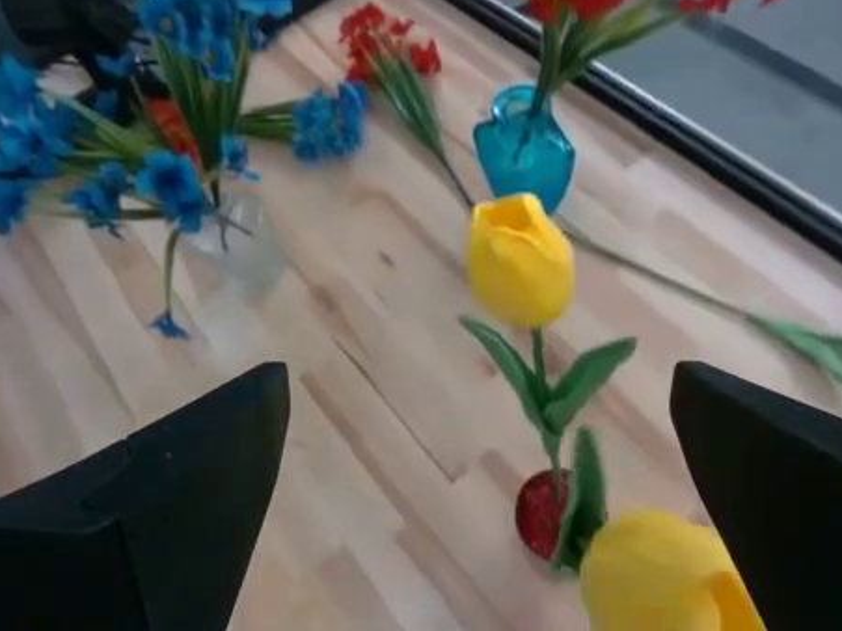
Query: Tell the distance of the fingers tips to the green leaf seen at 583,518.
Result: 0.128m
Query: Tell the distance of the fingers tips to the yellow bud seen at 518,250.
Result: 0.070m
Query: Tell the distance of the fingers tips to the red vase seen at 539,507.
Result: 0.241m
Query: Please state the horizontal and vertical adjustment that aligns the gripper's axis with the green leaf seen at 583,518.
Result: right: 0.041m; down: 0.095m
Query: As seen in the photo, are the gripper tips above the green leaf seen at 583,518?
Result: yes
